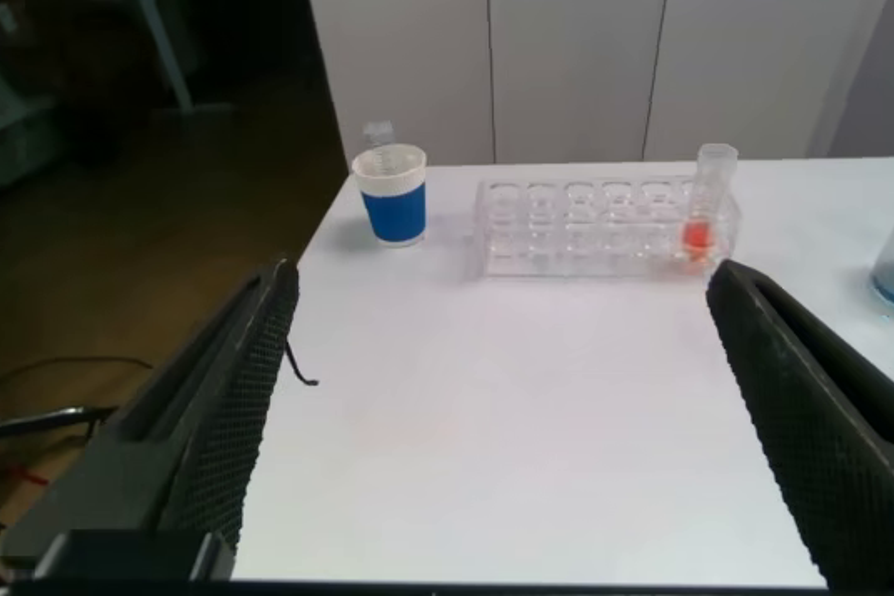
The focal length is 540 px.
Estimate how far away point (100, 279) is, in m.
1.952
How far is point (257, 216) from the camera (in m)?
2.173
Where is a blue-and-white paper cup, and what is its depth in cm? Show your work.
Pixel: (389, 164)
Endpoints: (389, 146), (389, 246)
Size in the image = 246 - 146 = 100 px
Real size ~ 10.7 cm
Depth = focal length * real size / size in the image = 540 * 10.7 / 100 = 57.8 cm
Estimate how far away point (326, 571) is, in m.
0.337
